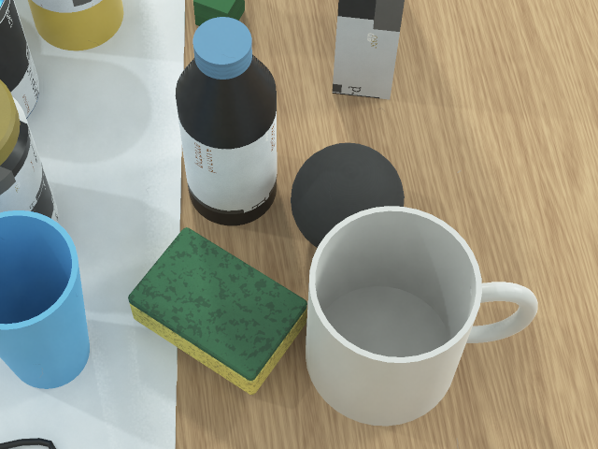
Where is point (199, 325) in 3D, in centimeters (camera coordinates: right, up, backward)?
(-5.5, -5.6, -64.6)

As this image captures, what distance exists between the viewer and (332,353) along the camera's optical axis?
1.947 feet

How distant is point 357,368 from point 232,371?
0.286 feet

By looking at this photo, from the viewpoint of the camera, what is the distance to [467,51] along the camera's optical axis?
777 mm

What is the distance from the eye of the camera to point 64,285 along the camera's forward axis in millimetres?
636

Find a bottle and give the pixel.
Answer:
(228,125)

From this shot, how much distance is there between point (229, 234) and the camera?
27.93 inches

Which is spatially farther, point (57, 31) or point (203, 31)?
point (57, 31)

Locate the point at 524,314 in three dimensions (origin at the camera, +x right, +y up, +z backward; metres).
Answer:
(0.121, -0.048, -0.624)

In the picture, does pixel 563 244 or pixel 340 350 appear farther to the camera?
pixel 563 244

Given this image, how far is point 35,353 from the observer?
59.7 cm

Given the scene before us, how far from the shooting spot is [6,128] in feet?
1.956

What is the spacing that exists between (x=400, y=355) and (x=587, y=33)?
272 mm

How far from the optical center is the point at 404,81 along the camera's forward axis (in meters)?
0.765

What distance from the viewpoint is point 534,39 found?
0.782 m

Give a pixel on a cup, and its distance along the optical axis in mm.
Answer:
(33, 290), 648 mm

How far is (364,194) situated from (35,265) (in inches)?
7.27

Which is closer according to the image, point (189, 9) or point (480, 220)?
point (480, 220)

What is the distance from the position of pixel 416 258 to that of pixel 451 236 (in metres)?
0.049
